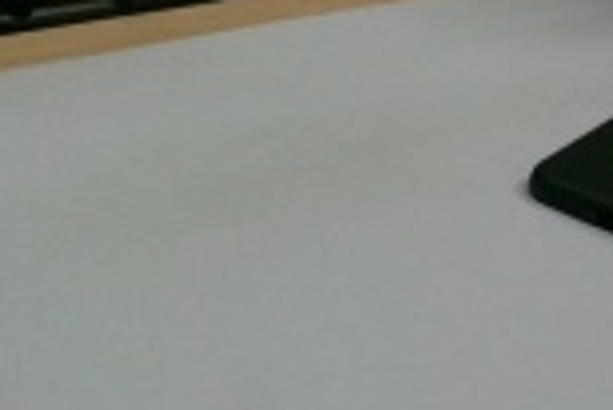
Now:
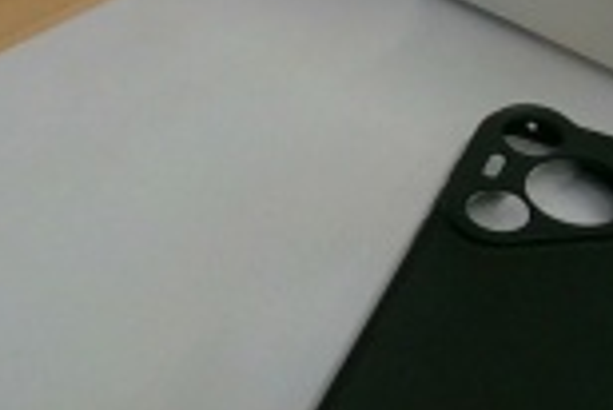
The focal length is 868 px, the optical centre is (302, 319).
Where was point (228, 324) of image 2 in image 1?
[517, 120]
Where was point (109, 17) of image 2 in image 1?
[454, 0]
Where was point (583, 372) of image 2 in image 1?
out of view
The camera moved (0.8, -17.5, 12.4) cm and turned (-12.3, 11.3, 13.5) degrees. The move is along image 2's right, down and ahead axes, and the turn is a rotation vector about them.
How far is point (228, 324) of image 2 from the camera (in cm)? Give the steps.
Match in image 1: (517, 120)
Lens distortion: small
With the camera's turn undone = (517, 120) rotated by (12.3, -11.3, -13.5) degrees = (275, -109)
Parallax in y = -109 − 324 = -433 px
Pixels from centre = -109 − 319 = -428 px
Depth = (focal length × move down − pixels from centre × move ahead) / parallax = (868 × (-17.5) − (-428) × 12.4) / (-433) = (-15190 − (-5307.2)) / (-433) = -9882.8 / (-433) = 22.8 cm
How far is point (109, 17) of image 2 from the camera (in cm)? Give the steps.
Match in image 1: (454, 0)
Lens distortion: small
With the camera's turn undone = (454, 0) rotated by (12.3, -11.3, -13.5) degrees = (179, -239)
Parallax in y = -239 − 17 = -256 px
Pixels from centre = -239 − 319 = -558 px
Depth = (focal length × move down − pixels from centre × move ahead) / parallax = (868 × (-17.5) − (-558) × 12.4) / (-256) = (-15190 − (-6919.2)) / (-256) = -8270.8 / (-256) = 32.3 cm
